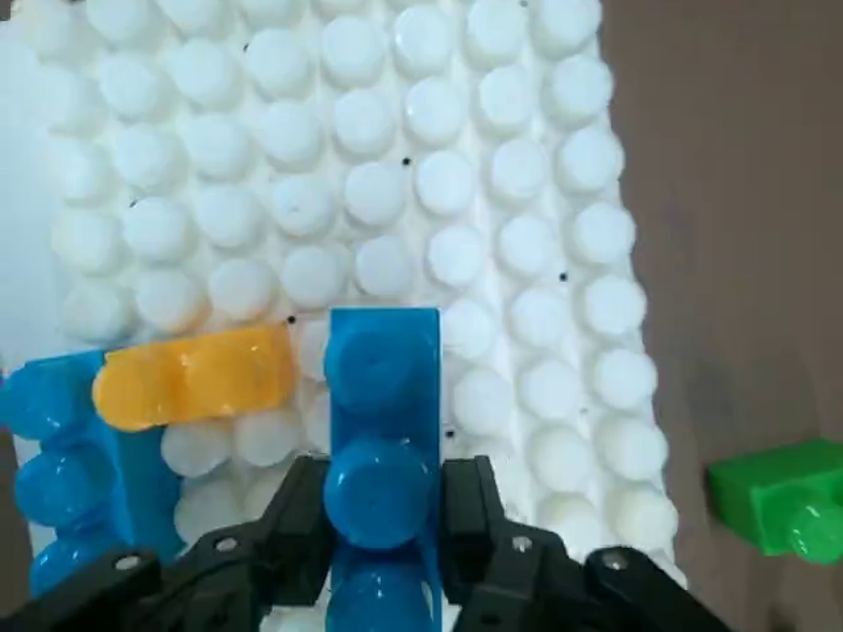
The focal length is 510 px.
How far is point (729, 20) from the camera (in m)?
0.253
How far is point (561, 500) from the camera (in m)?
0.223
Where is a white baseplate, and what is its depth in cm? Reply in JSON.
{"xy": [527, 262], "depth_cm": 21.9}
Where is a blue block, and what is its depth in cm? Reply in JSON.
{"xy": [383, 423], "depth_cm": 12.7}
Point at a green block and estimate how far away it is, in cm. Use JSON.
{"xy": [780, 499], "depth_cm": 21.8}
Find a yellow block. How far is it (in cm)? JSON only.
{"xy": [199, 378], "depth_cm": 17.7}
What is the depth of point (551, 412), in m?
0.219
